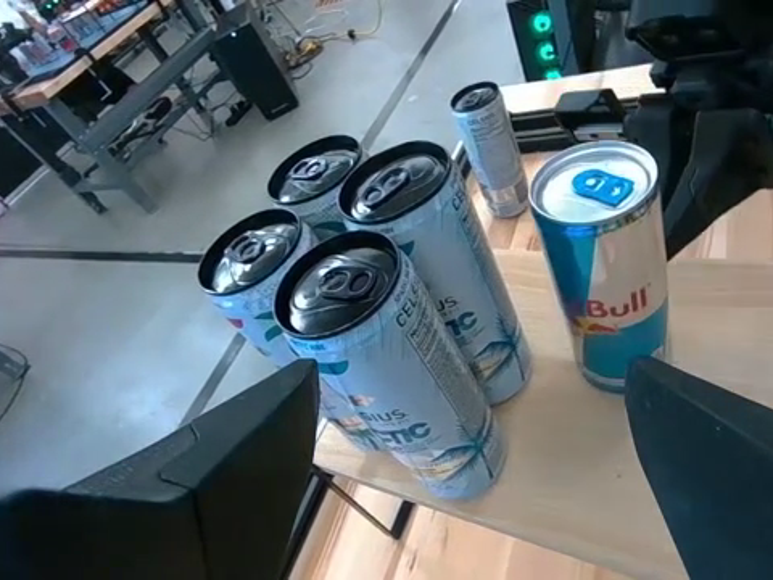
### Is the blue-and-silver canned beverage at pixel (x=596, y=192) less than 30 centimeters away from the gripper tips or not? Yes or no?
yes

